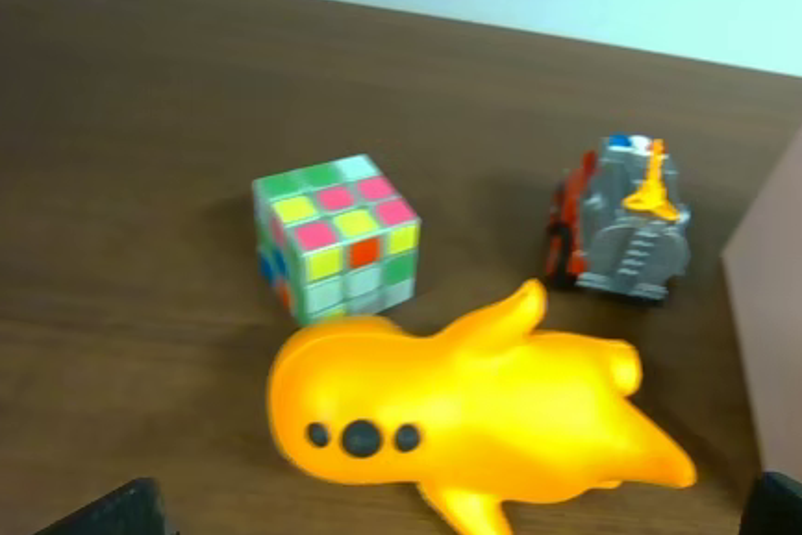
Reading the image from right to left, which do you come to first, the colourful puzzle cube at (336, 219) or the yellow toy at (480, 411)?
the yellow toy

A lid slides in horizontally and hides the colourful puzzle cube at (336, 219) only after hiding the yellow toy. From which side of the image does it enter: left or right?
right

